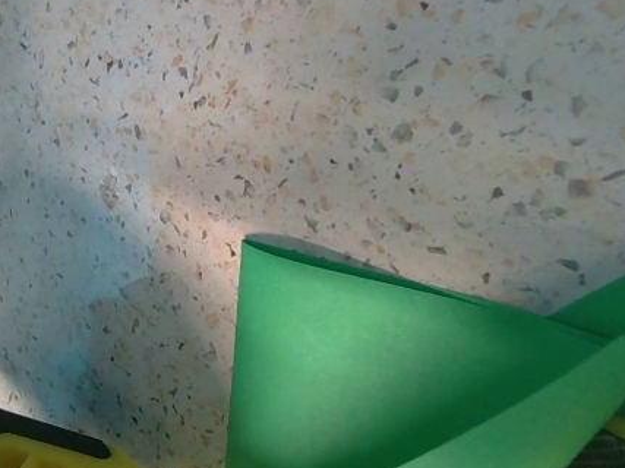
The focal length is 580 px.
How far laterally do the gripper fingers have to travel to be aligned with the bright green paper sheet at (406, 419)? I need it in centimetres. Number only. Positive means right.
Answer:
2.6
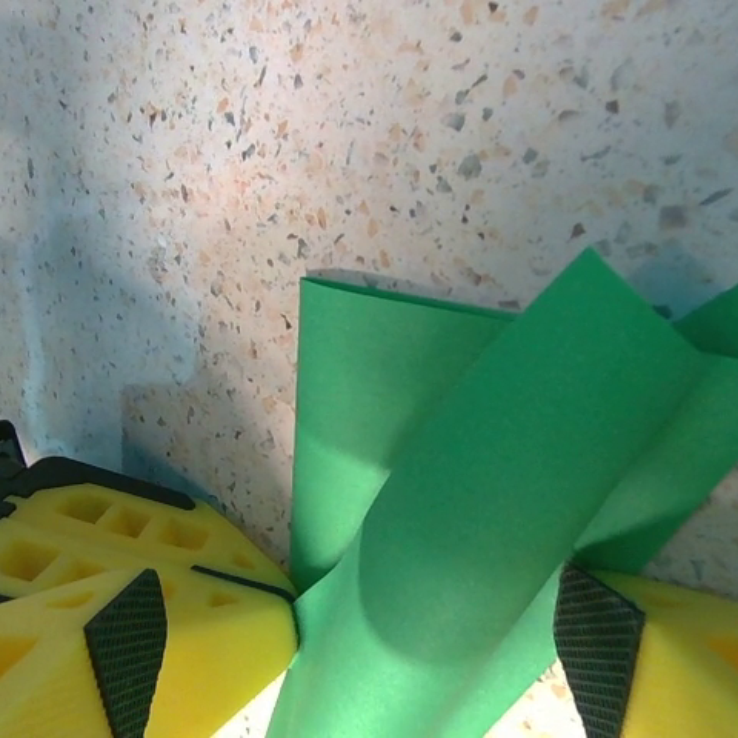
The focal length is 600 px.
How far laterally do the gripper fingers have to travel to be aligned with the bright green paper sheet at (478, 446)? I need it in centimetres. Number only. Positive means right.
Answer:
1.4
